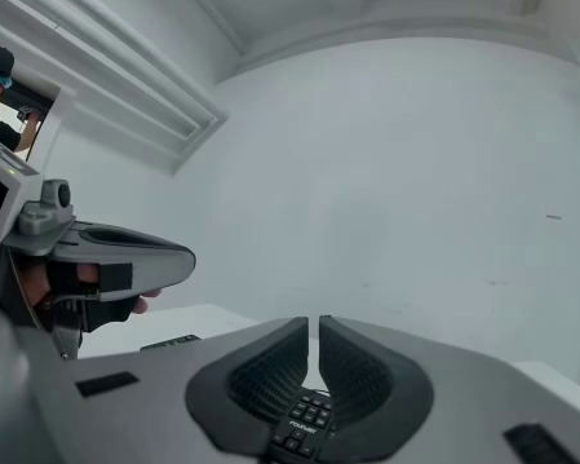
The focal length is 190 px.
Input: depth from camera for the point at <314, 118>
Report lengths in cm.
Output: I'd estimate 93.6 centimetres.
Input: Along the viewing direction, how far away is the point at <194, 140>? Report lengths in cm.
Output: Roughly 144.9 centimetres from the viewpoint.
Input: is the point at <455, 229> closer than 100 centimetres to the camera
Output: yes
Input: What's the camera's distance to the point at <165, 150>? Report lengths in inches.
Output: 55.3 inches.
